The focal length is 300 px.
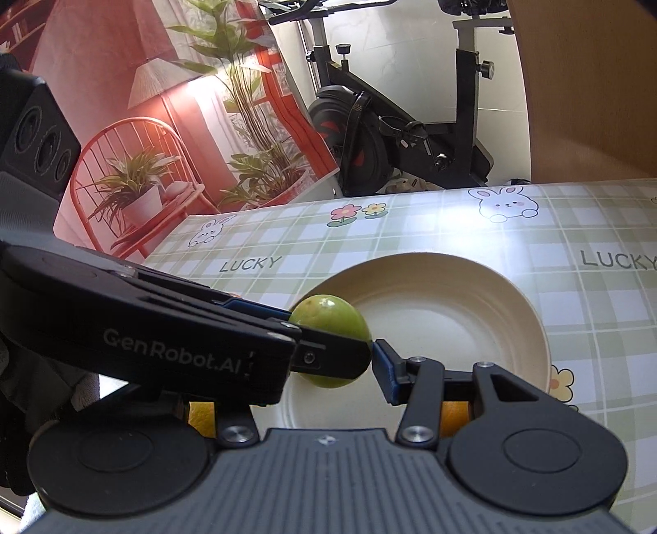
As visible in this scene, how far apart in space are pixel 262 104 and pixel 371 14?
0.64 metres

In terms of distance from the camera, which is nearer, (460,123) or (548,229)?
(548,229)

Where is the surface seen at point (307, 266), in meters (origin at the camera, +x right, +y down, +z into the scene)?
(-0.019, -0.004, 0.328)

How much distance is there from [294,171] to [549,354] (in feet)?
3.69

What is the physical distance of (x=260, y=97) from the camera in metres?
1.00

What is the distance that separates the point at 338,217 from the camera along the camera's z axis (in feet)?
1.28

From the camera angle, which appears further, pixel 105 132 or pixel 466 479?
pixel 105 132

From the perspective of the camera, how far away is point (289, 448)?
5.2 cm

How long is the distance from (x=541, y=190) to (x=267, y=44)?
108.2 cm

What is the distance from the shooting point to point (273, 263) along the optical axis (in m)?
0.35

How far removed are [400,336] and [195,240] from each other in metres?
0.41

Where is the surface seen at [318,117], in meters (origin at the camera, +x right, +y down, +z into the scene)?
(-0.030, -0.640, 1.175)

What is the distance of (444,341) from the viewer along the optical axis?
0.649 feet

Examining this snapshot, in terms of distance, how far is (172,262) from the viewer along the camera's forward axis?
1.539 feet

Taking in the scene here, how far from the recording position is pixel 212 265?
0.41m

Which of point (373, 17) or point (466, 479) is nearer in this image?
point (466, 479)

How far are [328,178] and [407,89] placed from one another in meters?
0.55

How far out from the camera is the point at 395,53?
3.431 ft

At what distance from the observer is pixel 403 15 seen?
2.904 feet

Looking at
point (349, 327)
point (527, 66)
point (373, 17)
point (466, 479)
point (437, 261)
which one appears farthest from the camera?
point (373, 17)

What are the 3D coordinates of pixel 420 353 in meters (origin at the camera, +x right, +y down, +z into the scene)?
(0.065, 0.058, 0.199)

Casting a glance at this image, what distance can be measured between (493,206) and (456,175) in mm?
710

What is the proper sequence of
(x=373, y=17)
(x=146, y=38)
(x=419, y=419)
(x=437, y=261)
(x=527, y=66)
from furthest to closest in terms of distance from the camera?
(x=373, y=17) > (x=146, y=38) > (x=527, y=66) > (x=437, y=261) > (x=419, y=419)
